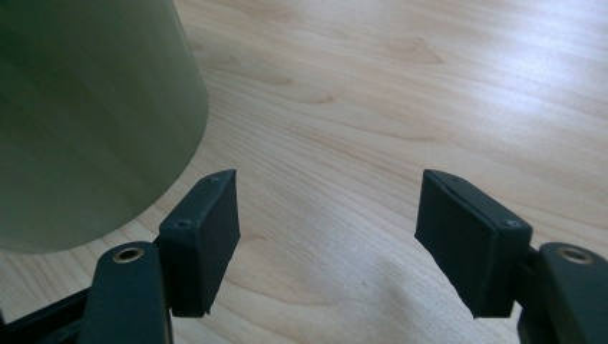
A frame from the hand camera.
<question>how far away is the spot at pixel (x=353, y=119) from the camera in this shot
I need it in cm. Return JSON.</question>
<answer>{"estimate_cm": 19}</answer>
<question>Please report the distance between the lens and the bin wall located at (x=86, y=122). I need it in cm. Return JSON.</question>
<answer>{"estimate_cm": 12}</answer>
<question>If I'm looking through this camera, how far away is the spot at pixel (x=544, y=43) in cm? Return JSON.</question>
<answer>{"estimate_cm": 20}</answer>
<question>How far do you reckon the spot at pixel (x=91, y=46) is from the bin wall located at (x=86, y=122) in cm? Return JSON.</question>
<answer>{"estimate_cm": 3}</answer>
<question>In this image, which is closer: the spot at pixel (x=369, y=252) or the spot at pixel (x=277, y=171)? Return JSON.</question>
<answer>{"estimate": "spot at pixel (x=369, y=252)"}</answer>
